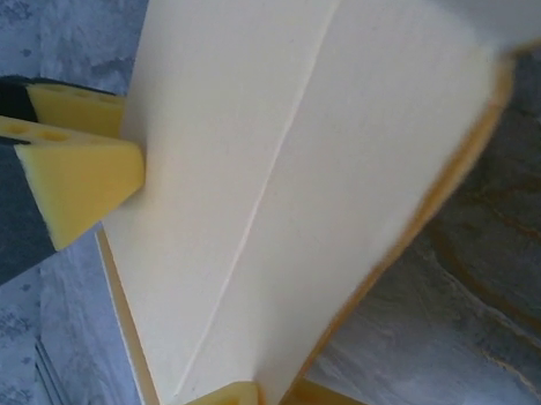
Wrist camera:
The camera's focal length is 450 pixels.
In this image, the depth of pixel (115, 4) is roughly 32.7 cm.
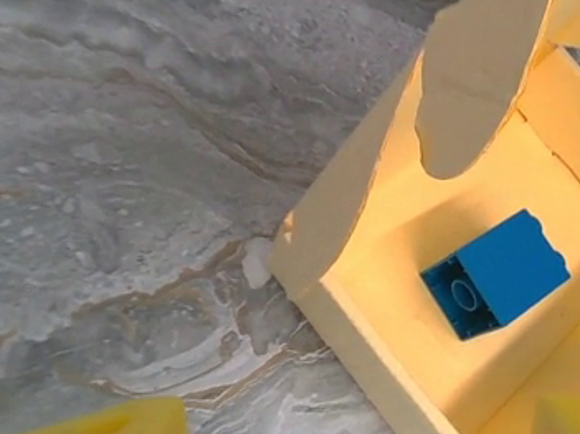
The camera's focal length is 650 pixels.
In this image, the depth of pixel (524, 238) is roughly 23.7 cm.
